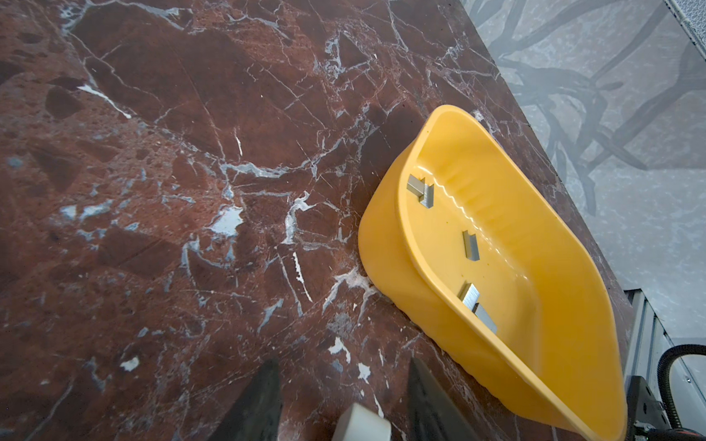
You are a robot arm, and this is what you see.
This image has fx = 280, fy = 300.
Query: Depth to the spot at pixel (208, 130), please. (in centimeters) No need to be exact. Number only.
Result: 18
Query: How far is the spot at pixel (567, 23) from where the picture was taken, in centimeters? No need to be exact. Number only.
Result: 51
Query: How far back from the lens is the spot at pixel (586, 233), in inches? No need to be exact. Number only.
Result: 19
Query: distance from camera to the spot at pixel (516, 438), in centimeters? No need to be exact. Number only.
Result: 24
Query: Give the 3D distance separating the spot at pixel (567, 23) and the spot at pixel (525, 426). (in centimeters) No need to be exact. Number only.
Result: 60
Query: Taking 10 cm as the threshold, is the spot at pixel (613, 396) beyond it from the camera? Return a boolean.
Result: true
